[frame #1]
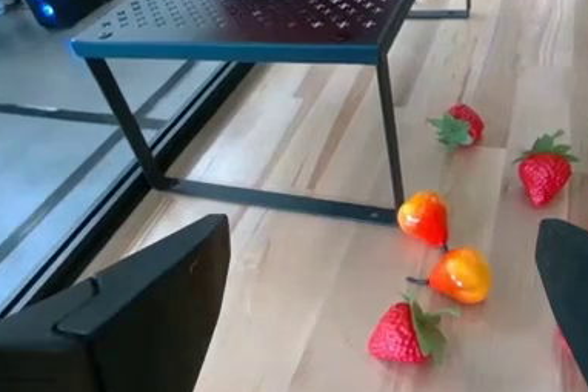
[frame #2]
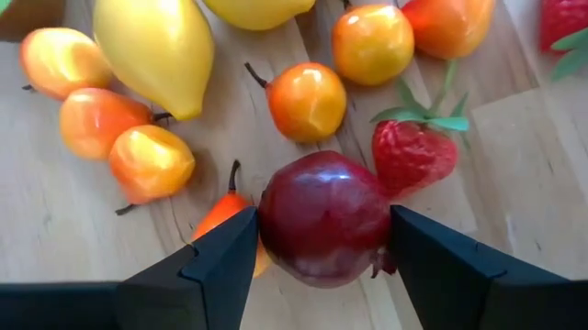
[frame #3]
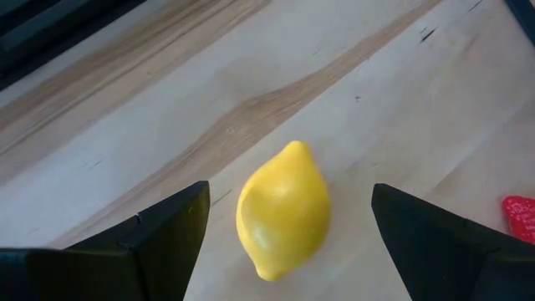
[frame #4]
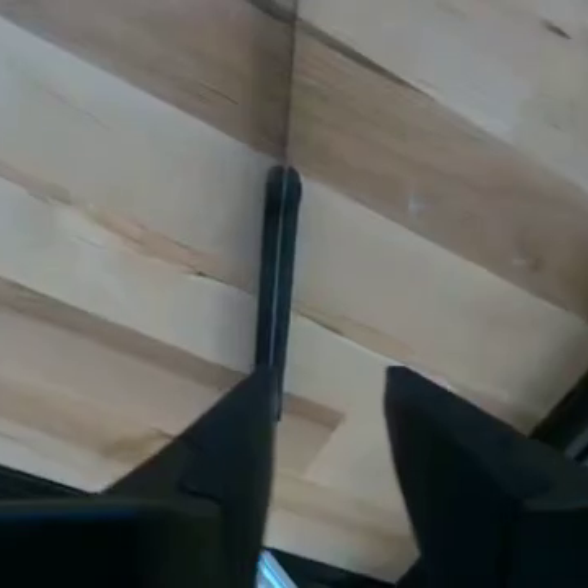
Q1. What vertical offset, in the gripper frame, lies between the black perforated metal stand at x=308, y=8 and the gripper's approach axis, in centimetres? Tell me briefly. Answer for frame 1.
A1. 4.0 cm up relative to the gripper axis.

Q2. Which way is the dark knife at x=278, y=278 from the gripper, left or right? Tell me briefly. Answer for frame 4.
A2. It's left for the dark knife at x=278, y=278.

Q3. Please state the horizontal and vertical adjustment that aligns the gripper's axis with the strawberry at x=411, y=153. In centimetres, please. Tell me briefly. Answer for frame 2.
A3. Jog 2.7 cm to the right and 2.4 cm up.

